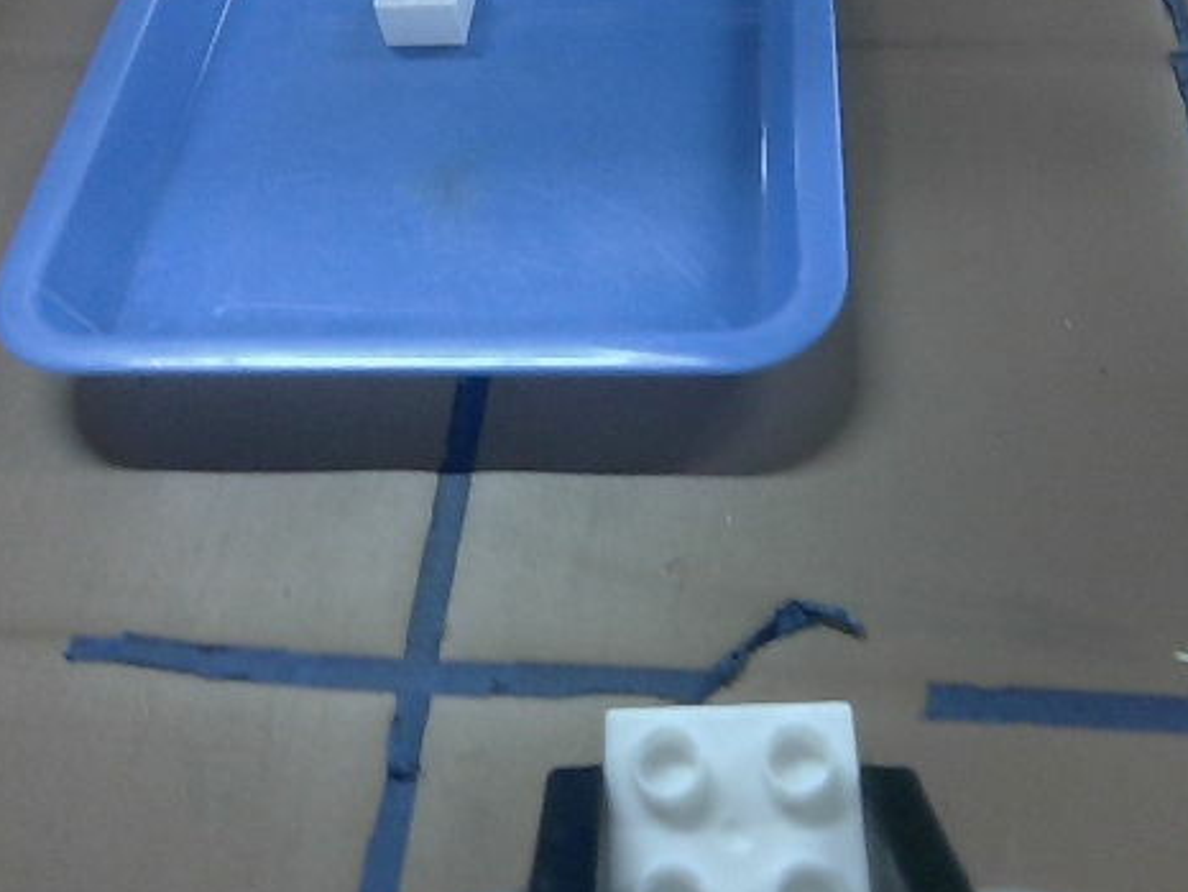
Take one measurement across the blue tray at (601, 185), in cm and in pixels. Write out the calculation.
True size ≈ 26.4 cm
Edge pixels: (83, 86), (836, 86)
Size in pixels = 836 - 83 = 753 px
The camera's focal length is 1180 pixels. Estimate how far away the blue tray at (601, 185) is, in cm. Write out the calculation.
Distance = focal length * true size / size in pixels = 1180 * 26.4 / 753 = 41.4 cm
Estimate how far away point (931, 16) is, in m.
0.454
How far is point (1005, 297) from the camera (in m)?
0.374
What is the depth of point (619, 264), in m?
0.392
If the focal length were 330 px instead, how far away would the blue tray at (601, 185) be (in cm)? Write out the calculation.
Distance = focal length * true size / size in pixels = 330 * 26.4 / 753 = 11.6 cm
